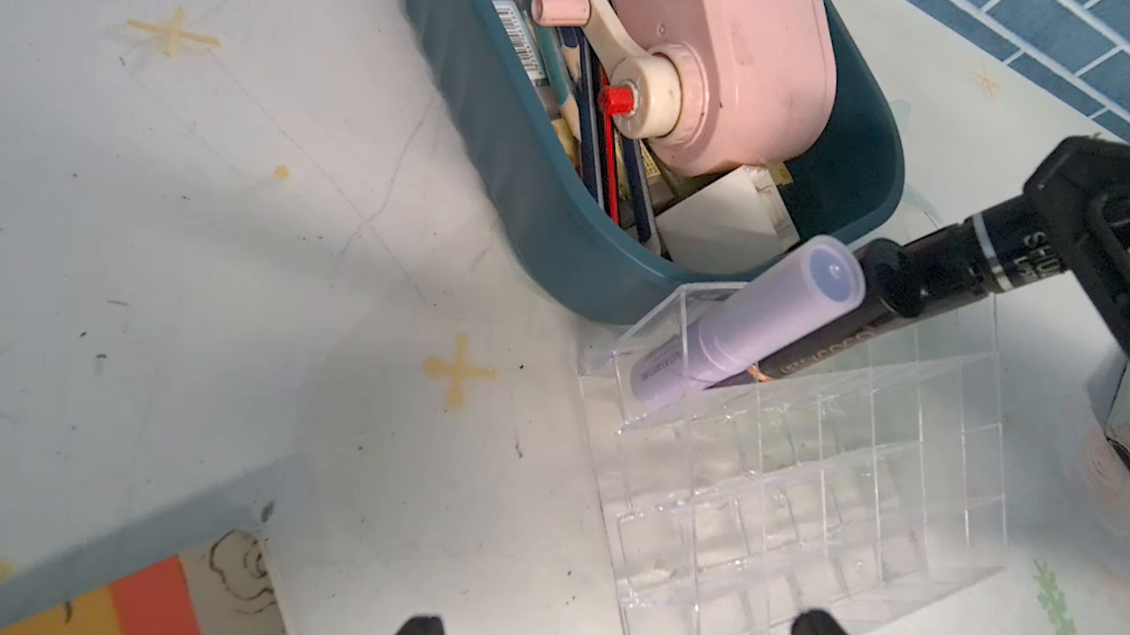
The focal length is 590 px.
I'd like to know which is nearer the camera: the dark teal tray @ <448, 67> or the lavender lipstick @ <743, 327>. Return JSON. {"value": "lavender lipstick"}
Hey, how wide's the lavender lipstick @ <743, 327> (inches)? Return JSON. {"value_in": 0.7}
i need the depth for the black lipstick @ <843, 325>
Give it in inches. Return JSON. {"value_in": 5.9}
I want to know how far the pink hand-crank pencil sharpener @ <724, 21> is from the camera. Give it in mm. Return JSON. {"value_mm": 194}
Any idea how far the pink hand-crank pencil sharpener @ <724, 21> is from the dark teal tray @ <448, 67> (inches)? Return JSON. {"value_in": 3.7}
